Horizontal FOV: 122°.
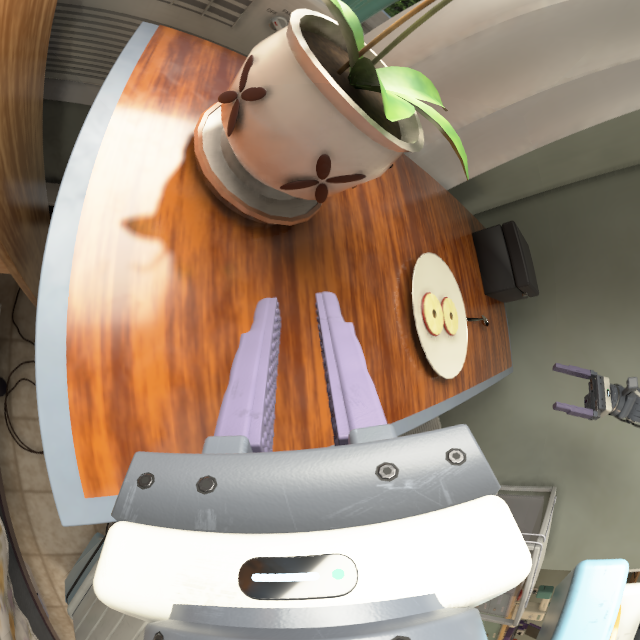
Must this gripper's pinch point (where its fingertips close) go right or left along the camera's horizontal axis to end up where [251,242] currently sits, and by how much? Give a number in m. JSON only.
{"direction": "left", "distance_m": 0.045}

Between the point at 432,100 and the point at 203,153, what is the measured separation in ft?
0.60

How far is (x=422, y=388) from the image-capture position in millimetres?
387

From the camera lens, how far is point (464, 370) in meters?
0.50

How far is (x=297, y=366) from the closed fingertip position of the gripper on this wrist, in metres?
0.10

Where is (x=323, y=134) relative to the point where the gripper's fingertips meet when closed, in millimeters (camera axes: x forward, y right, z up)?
(-16, 14, 101)

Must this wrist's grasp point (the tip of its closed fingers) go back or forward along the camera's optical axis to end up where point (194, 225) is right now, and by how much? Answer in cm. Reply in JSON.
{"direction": "forward", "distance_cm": 3.9}

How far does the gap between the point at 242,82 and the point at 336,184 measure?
97 mm

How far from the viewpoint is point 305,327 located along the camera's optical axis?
10.45 inches

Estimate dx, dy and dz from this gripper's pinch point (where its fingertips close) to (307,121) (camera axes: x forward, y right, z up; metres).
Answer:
(-0.022, 0.005, 0.106)

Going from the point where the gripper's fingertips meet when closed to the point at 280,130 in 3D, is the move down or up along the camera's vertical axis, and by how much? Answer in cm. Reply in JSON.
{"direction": "up", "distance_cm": 10.6}

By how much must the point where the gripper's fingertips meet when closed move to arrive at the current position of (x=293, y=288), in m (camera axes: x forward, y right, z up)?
(0.096, -0.011, 0.021)

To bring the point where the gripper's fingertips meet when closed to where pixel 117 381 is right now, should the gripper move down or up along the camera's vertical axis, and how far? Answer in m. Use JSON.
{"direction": "down", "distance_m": 0.044}

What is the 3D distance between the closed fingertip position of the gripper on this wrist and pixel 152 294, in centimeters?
10.0

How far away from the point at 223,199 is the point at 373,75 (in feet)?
0.48

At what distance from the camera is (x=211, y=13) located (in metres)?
0.25

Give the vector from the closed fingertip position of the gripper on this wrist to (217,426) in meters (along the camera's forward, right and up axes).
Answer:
(-0.087, -0.018, -0.037)

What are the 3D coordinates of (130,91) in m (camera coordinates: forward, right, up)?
(0.171, -0.165, 0.199)

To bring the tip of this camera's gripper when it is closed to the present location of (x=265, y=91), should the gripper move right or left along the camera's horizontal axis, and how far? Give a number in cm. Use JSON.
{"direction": "left", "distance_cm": 1.9}

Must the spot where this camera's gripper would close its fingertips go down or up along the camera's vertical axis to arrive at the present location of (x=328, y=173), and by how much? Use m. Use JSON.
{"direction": "up", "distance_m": 0.089}
